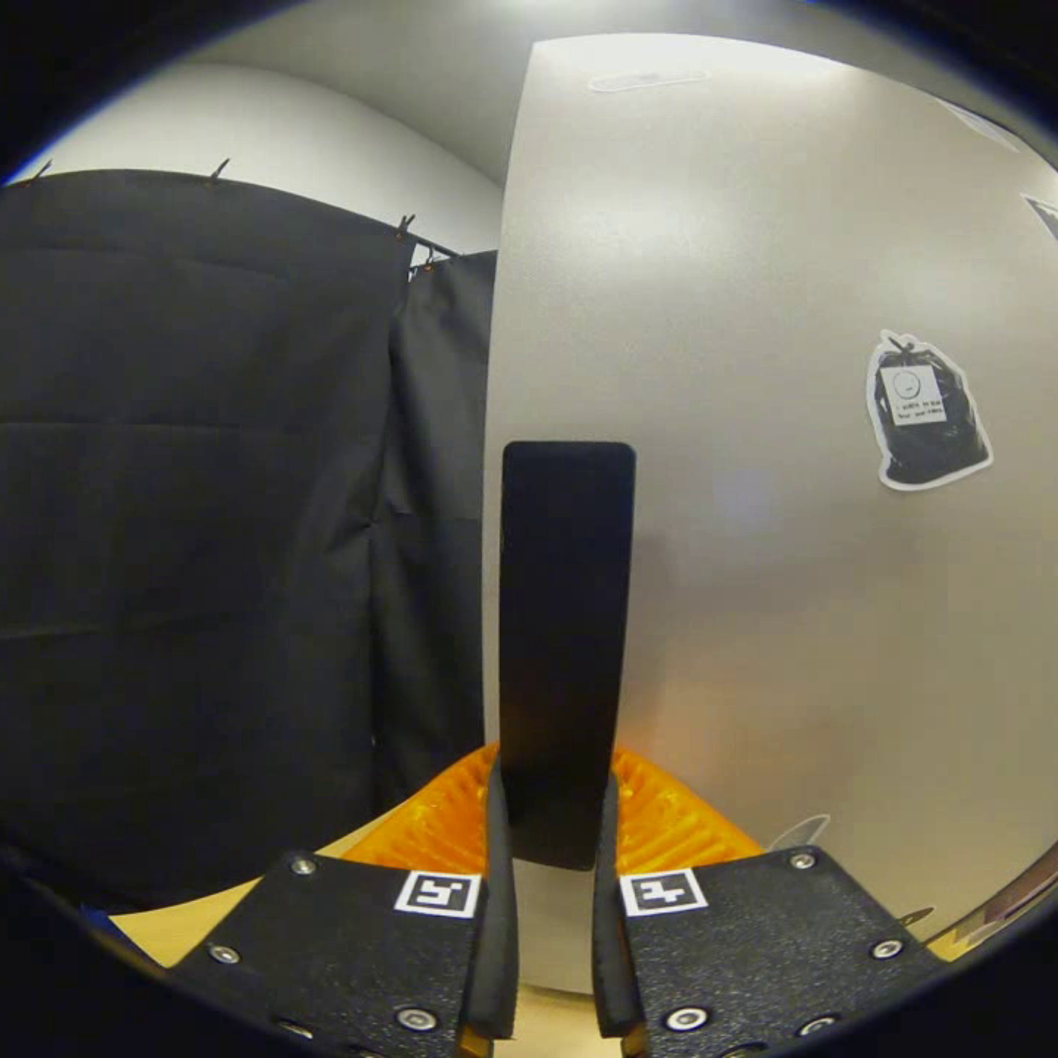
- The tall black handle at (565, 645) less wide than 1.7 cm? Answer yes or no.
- no
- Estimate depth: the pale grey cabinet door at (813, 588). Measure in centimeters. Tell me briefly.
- Approximately 13.2 cm.
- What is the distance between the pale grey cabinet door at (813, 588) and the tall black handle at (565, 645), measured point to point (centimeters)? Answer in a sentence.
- I'd say 8.2 cm.
